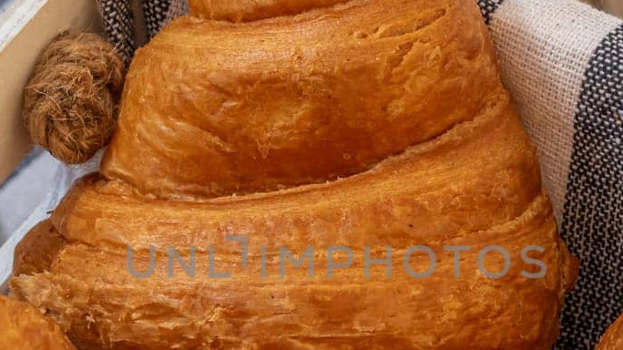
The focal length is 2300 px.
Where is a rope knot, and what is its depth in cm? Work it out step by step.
Position in the image: (73, 96)
Edge pixels: (60, 159), (87, 31)
Apparent size = √((87 − 60)² + (159 − 31)²) = 131 px
True size ≈ 2.1 cm
Distance from the camera = focal length × true size / apparent size = 2300 × 2.1 / 131 = 36.9 cm
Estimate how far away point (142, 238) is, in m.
0.36
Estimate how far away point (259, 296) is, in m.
0.35
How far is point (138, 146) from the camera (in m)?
0.37
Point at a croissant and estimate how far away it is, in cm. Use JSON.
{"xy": [325, 212], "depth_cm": 35.3}
